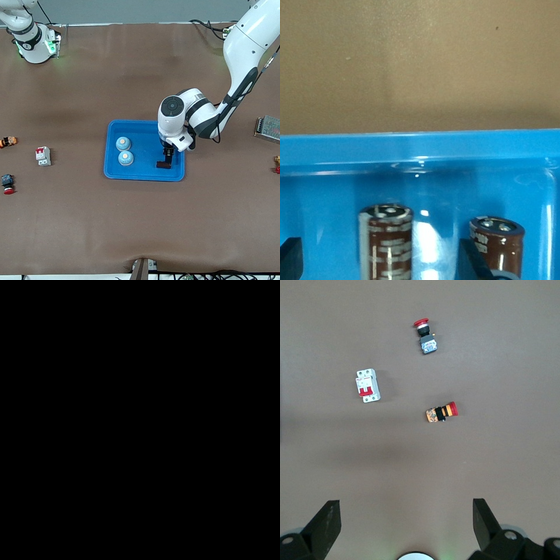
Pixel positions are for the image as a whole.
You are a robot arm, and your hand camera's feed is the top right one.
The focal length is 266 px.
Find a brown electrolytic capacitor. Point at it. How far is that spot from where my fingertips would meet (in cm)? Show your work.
Where the fingertips would meet: at (380, 253), depth: about 16.4 cm
Brown electrolytic capacitor: at (386, 254), depth: about 13.3 cm
Ahead = object depth - fingertip depth = 13.3 - 16.4 = -3.1 cm
Right of the fingertips: about 0.5 cm
Down from the fingertips: about -1.2 cm
Total distance = sqrt(ahead^2 + right^2 + down^2) = sqrt((-3.1)^2 + 0.5^2 + (-1.2)^2) = 3.4 cm
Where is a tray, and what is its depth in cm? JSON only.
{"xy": [382, 147], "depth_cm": 12.5}
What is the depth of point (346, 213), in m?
0.160
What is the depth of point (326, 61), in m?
0.153
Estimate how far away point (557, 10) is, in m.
0.157
